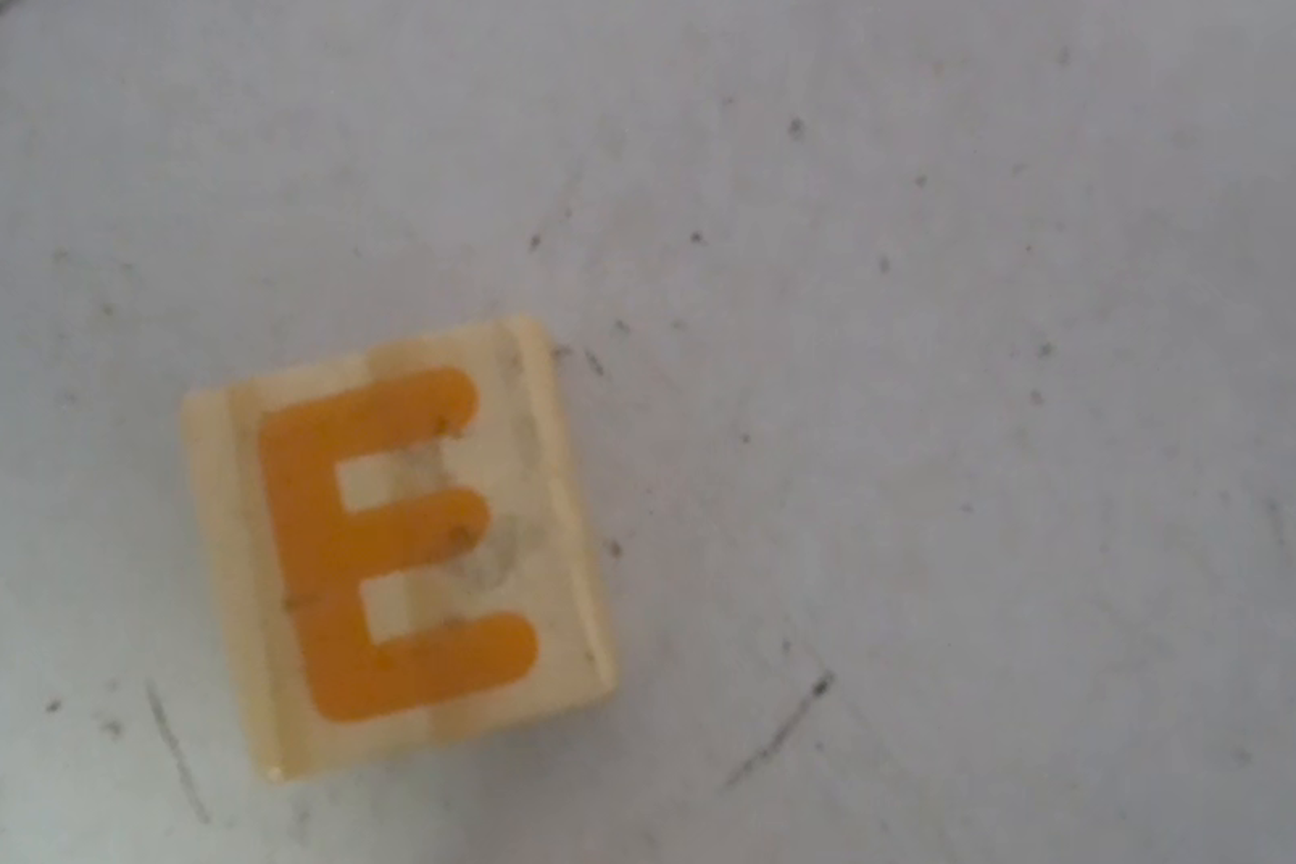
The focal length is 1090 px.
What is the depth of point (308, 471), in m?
0.086
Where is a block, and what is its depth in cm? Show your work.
Location: (415, 619)
Opposite edges: (216, 590), (581, 506)
Span in the image = sqrt((581 - 216)**2 + (590 - 506)**2) = 375 px
Actual span ~ 2.9 cm
Depth = focal length * actual span / span in the image = 1090 * 2.9 / 375 = 8.4 cm
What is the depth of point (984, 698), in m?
0.099
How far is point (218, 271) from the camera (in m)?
0.100
